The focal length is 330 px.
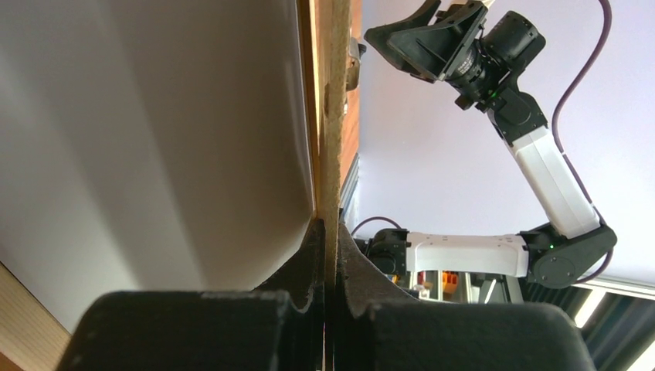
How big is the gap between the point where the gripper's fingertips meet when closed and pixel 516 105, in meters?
0.421

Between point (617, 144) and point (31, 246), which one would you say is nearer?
point (31, 246)

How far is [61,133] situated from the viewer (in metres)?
0.130

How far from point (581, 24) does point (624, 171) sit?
34.8cm

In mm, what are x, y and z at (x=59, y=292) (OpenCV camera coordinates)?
(-113, 43, 135)

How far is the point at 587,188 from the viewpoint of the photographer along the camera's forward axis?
0.771 metres

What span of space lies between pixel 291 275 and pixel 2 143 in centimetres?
11.1

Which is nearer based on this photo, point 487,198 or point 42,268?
point 42,268

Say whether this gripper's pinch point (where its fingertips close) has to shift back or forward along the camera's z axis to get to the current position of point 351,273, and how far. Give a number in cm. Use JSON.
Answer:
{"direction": "back", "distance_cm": 6.1}

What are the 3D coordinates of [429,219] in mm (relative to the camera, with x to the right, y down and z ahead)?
(269, 88, 942)

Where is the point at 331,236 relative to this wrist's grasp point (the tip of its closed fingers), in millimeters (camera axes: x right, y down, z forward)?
(1, -4, -54)

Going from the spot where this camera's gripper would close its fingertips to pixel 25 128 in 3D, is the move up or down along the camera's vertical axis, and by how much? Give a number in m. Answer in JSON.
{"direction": "up", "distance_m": 0.039}

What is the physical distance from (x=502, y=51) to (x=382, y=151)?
0.430 metres

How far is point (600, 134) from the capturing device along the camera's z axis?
0.700 m

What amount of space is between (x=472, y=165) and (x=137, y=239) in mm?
789

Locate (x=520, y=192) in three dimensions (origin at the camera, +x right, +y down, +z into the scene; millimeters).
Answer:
(469, 11, 835)

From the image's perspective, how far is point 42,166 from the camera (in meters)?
0.125

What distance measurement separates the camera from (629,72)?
62.7cm

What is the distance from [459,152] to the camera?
809 mm

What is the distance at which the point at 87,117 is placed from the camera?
0.138 meters

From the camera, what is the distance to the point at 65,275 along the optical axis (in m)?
0.137

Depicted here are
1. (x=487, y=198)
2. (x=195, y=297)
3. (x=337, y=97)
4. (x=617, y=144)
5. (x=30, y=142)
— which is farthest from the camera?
(x=487, y=198)

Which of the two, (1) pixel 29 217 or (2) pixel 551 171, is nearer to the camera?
(1) pixel 29 217

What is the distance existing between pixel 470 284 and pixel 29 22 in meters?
5.385

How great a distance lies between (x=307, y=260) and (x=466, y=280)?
5.243 metres

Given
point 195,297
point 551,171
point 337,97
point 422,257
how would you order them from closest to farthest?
point 195,297 < point 337,97 < point 551,171 < point 422,257

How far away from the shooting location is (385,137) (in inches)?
32.59
